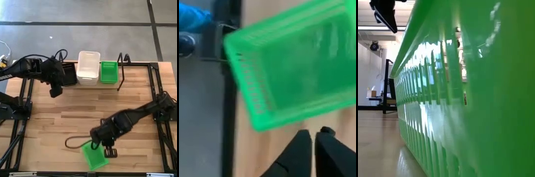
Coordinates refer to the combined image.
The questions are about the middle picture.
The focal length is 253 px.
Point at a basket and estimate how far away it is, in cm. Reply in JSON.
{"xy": [307, 58], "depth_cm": 31.2}
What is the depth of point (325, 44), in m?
0.305
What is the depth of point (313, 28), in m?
0.307
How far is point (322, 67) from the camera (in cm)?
30.7
